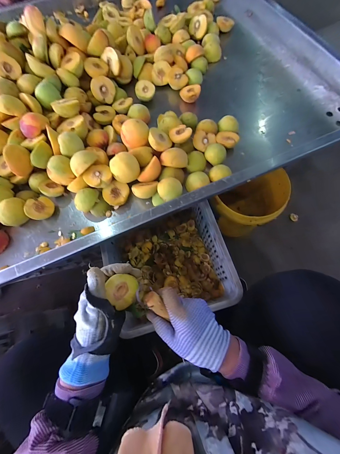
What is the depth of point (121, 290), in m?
0.294
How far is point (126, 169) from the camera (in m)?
0.411
